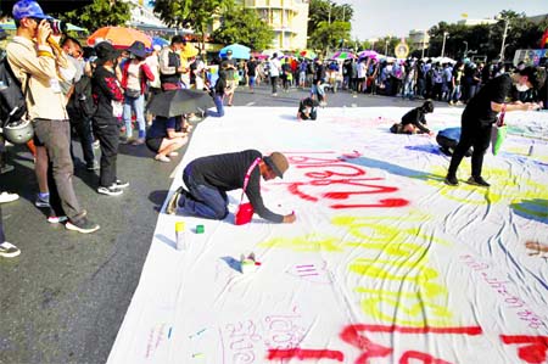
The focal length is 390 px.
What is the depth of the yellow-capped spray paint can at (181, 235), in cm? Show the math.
Edge pixels: (180, 220), (181, 250)
Physical span ≈ 24.4 cm
Apparent span = √((181 − 180)² + (250 − 220)²) = 30 px
Depth = focal length × physical span / apparent span = 390 × 24.4 / 30 = 317.2 cm
